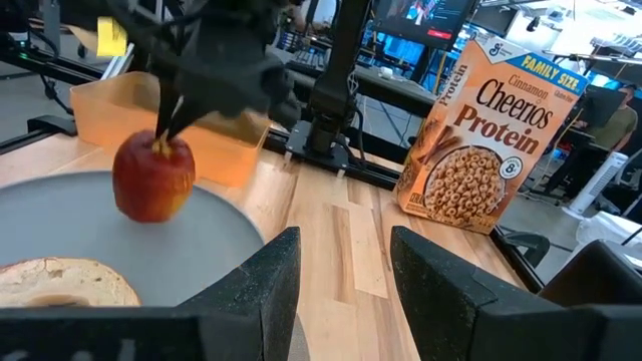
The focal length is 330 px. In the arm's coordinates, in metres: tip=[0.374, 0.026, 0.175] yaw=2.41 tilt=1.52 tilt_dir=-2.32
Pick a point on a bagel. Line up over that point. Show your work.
Bagel: at (52, 281)
Where the gripper would land: below the image
Error right in the image ≈ -0.156 m
Error up in the image ≈ 0.090 m
Image right, in the arm's axes = (cos(yaw), sin(yaw)) = (cos(2.41), sin(2.41)) = (-0.744, 0.668)
Image up, in the arm's axes = (-sin(yaw), cos(yaw)) = (-0.668, -0.744)
Move = error right × image right + error up × image up = -0.156 × (-0.744, 0.668) + 0.090 × (-0.668, -0.744) = (0.056, -0.171) m
Goal = tip + move = (0.374, 0.026) + (0.056, -0.171) = (0.430, -0.145) m
Length of the move = √(0.056² + (-0.171)²) = 0.180 m
Lined up to begin with (within 0.02 m)? 0.180 ≥ 0.02, so no
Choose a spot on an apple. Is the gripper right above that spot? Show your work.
Apple: at (154, 171)
Where the gripper would land: below the image
Error right in the image ≈ -0.130 m
Error up in the image ≈ 0.173 m
Image right, in the arm's axes = (cos(yaw), sin(yaw)) = (cos(2.41), sin(2.41)) = (-0.744, 0.668)
Image up, in the arm's axes = (-sin(yaw), cos(yaw)) = (-0.668, -0.744)
Move = error right × image right + error up × image up = -0.130 × (-0.744, 0.668) + 0.173 × (-0.668, -0.744) = (-0.019, -0.216) m
Goal = tip + move = (0.374, 0.026) + (-0.019, -0.216) = (0.355, -0.190) m
Length of the move = √((-0.019)² + (-0.216)²) = 0.217 m
Lined up (within 0.02 m)? 0.217 ≥ 0.02, so no
